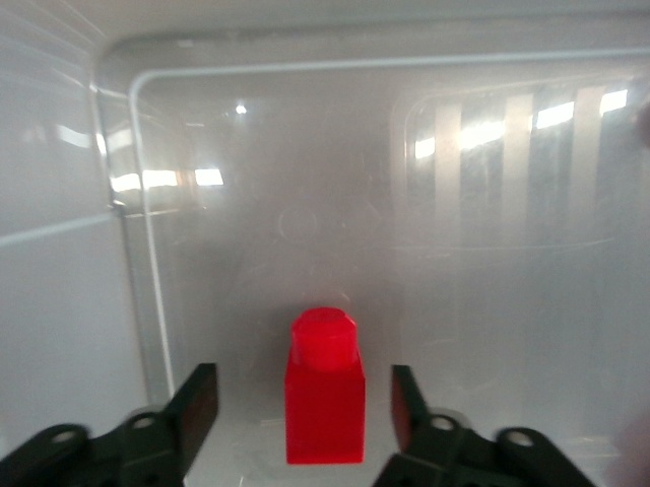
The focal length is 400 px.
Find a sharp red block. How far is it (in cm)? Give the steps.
Pixel: (324, 401)
Edge pixels: (324, 307), (324, 464)
Apparent size = 464 − 307 = 157 px
True size ≈ 6.1 cm
Depth = focal length × true size / apparent size = 400 × 6.1 / 157 = 15.5 cm
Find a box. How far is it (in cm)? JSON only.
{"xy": [143, 203], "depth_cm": 17.3}
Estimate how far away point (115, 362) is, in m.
0.185
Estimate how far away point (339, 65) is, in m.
0.163
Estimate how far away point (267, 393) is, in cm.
19.0
